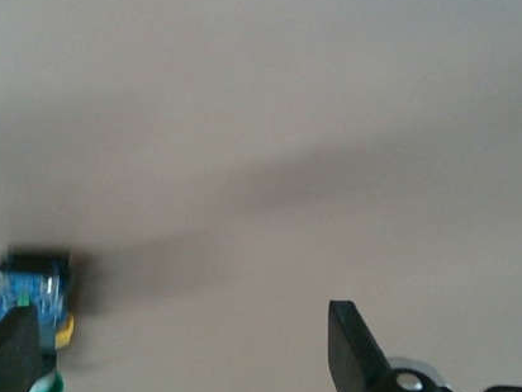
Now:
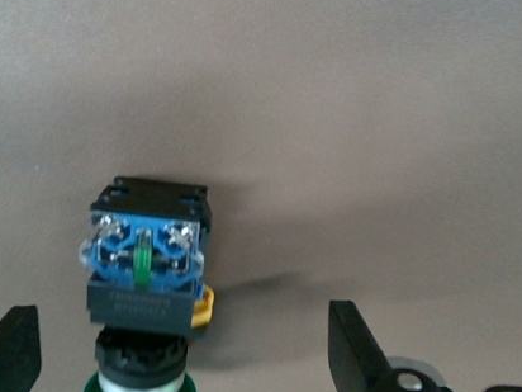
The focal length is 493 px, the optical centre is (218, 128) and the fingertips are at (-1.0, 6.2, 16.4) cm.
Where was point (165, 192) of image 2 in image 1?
[39, 256]
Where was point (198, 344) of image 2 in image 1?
[64, 355]
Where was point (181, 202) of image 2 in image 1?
[49, 262]
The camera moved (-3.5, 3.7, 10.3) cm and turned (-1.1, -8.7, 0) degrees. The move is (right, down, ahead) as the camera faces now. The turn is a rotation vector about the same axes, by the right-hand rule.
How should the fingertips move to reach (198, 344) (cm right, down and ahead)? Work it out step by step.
Match in image 1: (64, 355)
Lens distortion: small
With the camera's turn undone = (64, 355) rotated by (1.1, 8.7, 0) degrees = (144, 336)
Parallax in x = 144 - 198 = -54 px
Pixels from centre = 144 - 218 = -74 px
Depth = (focal length · move right - pixels from centre · move ahead) / parallax = (493 · (-3.5) - (-74) · 10.3) / (-54) = (-1725.5 - (-762.2)) / (-54) = -963.3 / (-54) = 17.8 cm
Right of the camera = (x - centre x) · depth / focal length = (198 - 218) · 17.8 / 493 = -0.7 cm
Down from the camera = (y - centre y) · depth / focal length = (344 - 128) · 17.8 / 493 = 7.8 cm
Offset = (right, down, depth) - fingertips = (-0.7, 7.8, 17.8) - (-1.0, 6.2, 16.4) = (0.3, 1.6, 1.4) cm
Is that point where the fingertips would close? maybe
